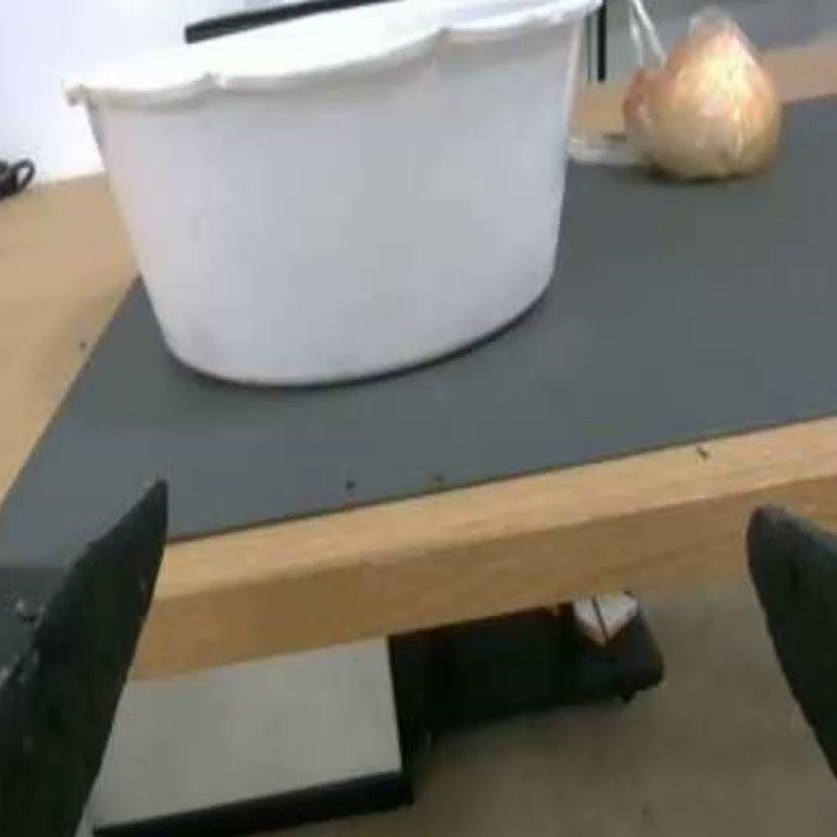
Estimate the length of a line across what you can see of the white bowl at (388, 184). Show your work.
Real size ≈ 17.4 cm
Edges: (133, 245), (565, 142)
Apparent size = √((565 − 133)² + (245 − 142)²) = 444 px
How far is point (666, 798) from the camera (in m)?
1.119
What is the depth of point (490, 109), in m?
0.260
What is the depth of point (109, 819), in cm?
115.9
